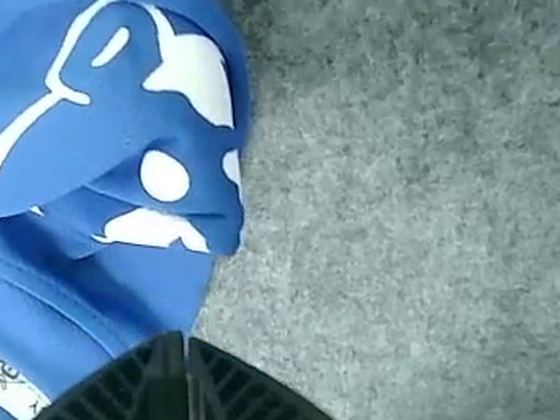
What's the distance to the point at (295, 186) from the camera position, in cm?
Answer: Depth: 20.5 centimetres.
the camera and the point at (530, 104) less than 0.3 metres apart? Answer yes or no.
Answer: yes
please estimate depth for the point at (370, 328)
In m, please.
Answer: About 0.216 metres.
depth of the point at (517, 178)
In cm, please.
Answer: Around 20.6 centimetres.
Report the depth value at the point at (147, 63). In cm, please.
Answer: The camera is 14.2 centimetres from the point at (147, 63).
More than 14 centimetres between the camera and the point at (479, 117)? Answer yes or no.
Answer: yes
